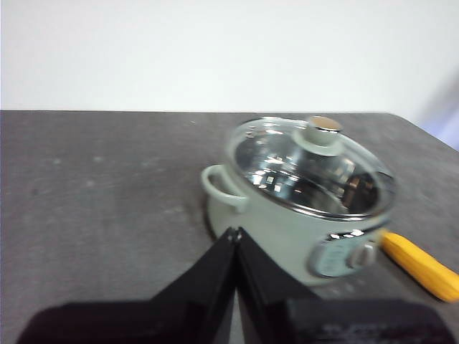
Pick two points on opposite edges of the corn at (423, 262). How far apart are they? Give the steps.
Real span ~ 4.3 cm
Endpoints: (413, 278), (429, 254)
Span in pixels = sqrt((429 - 413)**2 + (278 - 254)**2) = 29 px
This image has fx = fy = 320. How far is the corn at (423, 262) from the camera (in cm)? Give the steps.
Distance from the camera = focal length * real span / span in pixels = 320 * 4.3 / 29 = 47.4 cm
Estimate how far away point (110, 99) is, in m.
0.737
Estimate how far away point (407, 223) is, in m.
0.603
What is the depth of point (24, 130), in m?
0.606
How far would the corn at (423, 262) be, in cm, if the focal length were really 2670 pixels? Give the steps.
Distance from the camera = focal length * real span / span in pixels = 2670 * 4.3 / 29 = 395.9 cm
